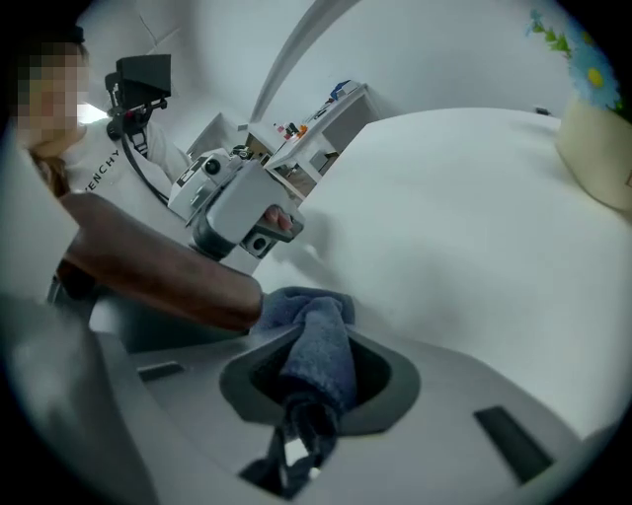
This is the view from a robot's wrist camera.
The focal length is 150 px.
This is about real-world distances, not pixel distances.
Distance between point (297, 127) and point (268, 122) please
approximately 87.2 cm

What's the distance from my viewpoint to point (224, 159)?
approximately 13.0 cm

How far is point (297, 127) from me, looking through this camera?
approximately 184.5 cm

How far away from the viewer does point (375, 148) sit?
approximately 22.8 cm

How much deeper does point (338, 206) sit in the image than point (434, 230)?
approximately 10.7 cm

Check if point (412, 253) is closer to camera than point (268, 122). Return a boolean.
true

